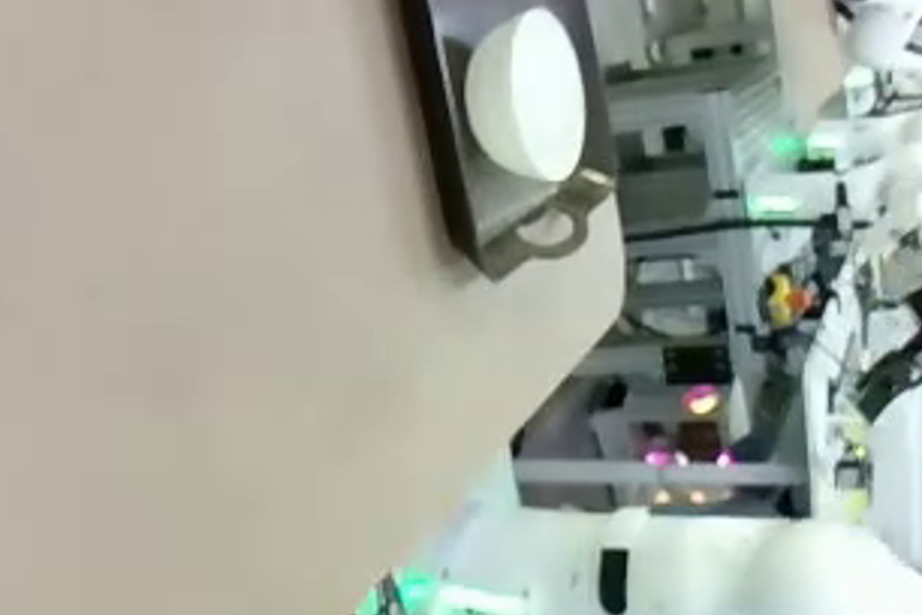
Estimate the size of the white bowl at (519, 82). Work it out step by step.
Real size ≈ 10.7 cm
Edges: (524, 13), (524, 176)
Size in pixels = 176 - 13 = 163 px
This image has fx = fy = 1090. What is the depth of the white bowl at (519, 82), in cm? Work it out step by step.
Distance from the camera = focal length · real size / size in pixels = 1090 · 10.7 / 163 = 71.6 cm
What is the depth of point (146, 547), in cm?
45.4
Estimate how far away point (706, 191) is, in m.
2.341
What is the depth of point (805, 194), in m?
2.296
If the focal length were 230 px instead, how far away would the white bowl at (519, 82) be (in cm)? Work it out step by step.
Distance from the camera = focal length · real size / size in pixels = 230 · 10.7 / 163 = 15.1 cm
